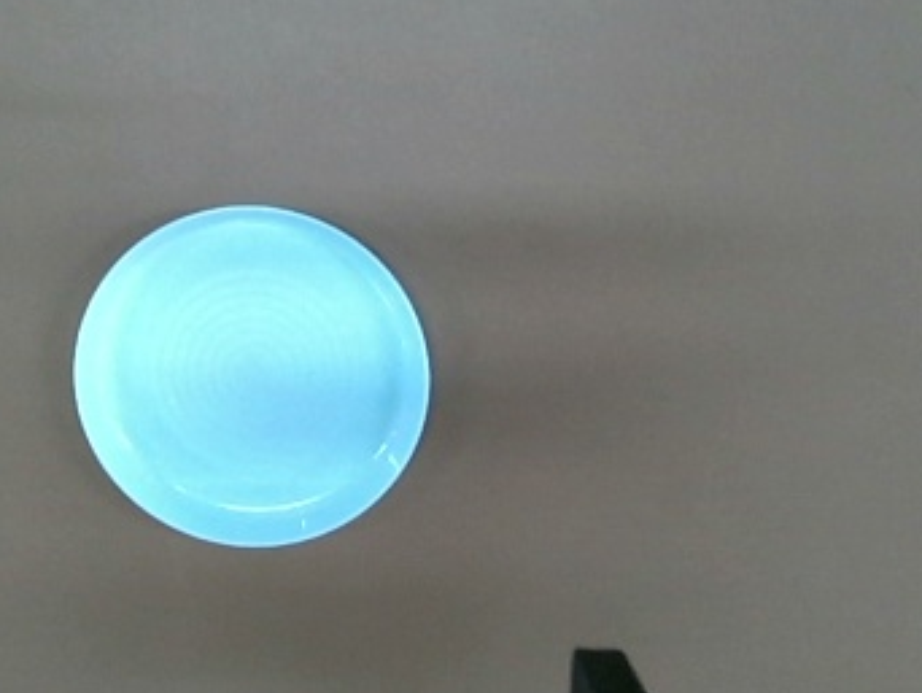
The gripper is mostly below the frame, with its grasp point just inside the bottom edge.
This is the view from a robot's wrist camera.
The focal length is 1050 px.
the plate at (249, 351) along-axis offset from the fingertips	39.4 cm
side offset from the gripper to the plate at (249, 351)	left: 3.6 cm
